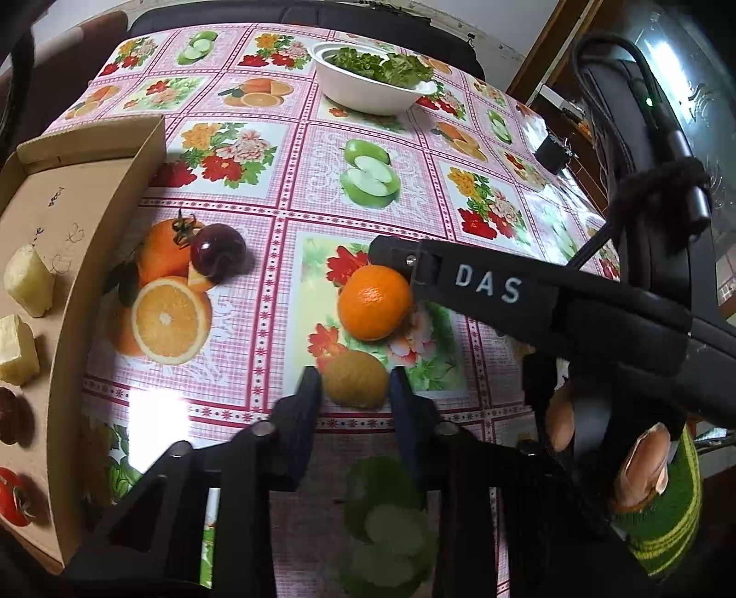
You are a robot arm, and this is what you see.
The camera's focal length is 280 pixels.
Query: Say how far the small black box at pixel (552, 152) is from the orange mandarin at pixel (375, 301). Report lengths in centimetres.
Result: About 47.6cm
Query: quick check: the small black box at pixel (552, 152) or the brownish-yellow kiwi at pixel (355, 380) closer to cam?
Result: The brownish-yellow kiwi
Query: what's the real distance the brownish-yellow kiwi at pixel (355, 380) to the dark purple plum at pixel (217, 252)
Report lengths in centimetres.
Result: About 8.7cm
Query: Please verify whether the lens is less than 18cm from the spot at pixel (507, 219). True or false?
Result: False
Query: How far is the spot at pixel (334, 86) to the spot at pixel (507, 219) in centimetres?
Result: About 21.9cm
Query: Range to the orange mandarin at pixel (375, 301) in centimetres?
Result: About 12.2cm
